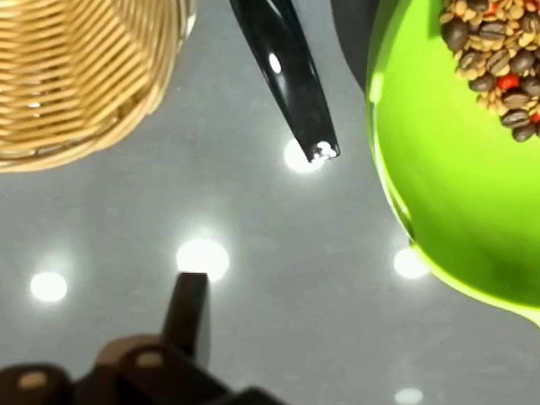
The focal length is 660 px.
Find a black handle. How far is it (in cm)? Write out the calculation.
Pixel: (280, 56)
Edges: (246, 38), (299, 20)
Size in the image = √((299 − 246)² + (38 − 20)²) = 56 px
Real size ≈ 2.3 cm
Distance from the camera = focal length × real size / size in the image = 660 × 2.3 / 56 = 27.1 cm
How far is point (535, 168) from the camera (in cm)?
29.0
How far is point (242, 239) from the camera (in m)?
0.36
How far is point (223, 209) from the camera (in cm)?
35.0
